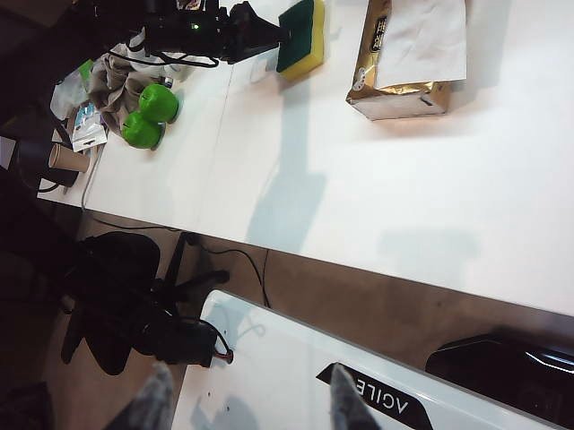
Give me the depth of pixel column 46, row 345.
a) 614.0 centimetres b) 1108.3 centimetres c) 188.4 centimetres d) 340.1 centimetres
d) 340.1 centimetres
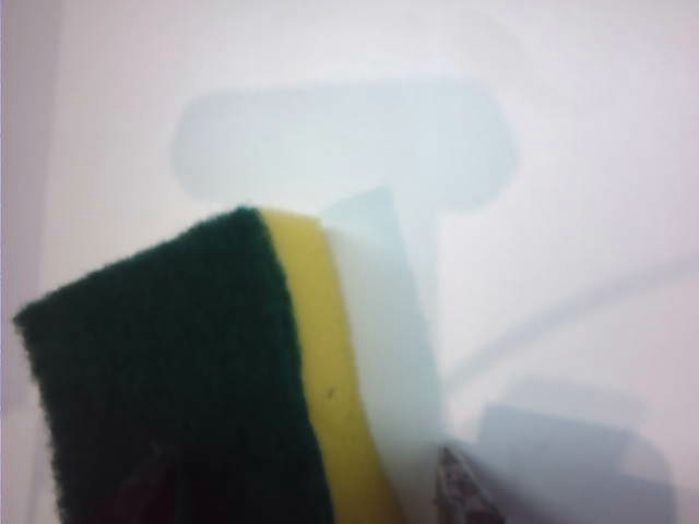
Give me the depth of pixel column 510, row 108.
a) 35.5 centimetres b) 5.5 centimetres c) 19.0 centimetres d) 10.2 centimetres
d) 10.2 centimetres
